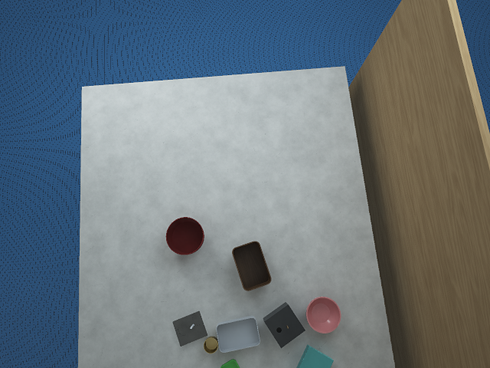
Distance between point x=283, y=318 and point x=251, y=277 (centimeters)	16.9
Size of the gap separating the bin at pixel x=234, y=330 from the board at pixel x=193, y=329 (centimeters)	3.3
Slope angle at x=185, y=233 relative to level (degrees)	0
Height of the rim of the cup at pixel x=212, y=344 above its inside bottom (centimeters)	3.4
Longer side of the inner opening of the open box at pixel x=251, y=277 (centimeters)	13.5
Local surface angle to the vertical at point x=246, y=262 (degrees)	90
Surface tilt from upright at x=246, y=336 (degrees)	90
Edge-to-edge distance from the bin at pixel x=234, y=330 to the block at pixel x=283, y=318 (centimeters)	2.3
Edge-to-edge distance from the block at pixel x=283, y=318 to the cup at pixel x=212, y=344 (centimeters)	16.0
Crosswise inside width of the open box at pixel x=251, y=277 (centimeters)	8.8
